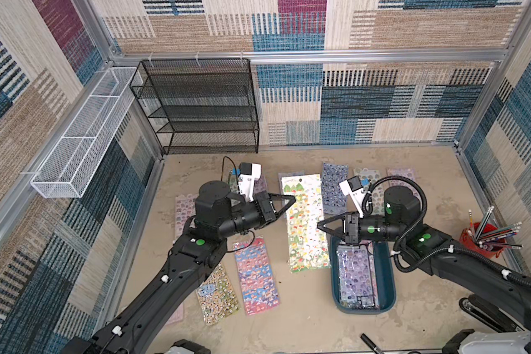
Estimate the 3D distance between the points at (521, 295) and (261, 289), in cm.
61.6
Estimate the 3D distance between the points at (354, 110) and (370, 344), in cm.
75.6
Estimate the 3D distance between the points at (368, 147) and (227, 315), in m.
0.788
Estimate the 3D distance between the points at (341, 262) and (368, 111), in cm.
55.8
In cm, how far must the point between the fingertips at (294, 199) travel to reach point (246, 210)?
12.6
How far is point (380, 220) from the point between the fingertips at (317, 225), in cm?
14.7
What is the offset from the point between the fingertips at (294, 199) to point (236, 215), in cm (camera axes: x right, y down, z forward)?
-11.8, 2.7, -8.7
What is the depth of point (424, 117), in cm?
117.7
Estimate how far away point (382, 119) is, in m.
1.191
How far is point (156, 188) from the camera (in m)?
1.127
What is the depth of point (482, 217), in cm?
87.7
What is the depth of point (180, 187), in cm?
111.6
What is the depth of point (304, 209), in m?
0.746
